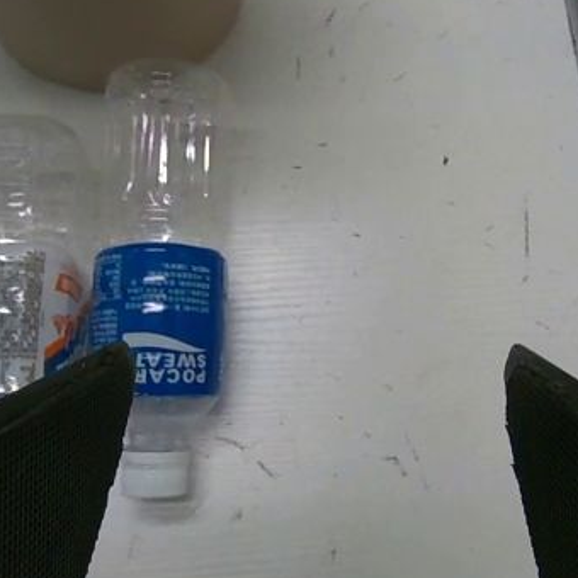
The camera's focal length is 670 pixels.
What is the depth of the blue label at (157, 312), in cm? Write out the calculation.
Actual size ≈ 6.9 cm
Endpoints: (154, 395), (161, 243)
Size in the image = √((161 − 154)² + (395 − 243)²) = 152 px
Distance from the camera = focal length × actual size / size in the image = 670 × 6.9 / 152 = 30.4 cm
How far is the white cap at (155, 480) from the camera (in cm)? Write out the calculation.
Actual size ≈ 2.0 cm
Endpoints: (155, 453), (155, 498)
Size in the image = 498 − 453 = 45 px
Distance from the camera = focal length × actual size / size in the image = 670 × 2.0 / 45 = 29.8 cm
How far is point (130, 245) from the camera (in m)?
0.305
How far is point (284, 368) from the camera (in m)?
0.358
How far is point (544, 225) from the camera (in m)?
0.404
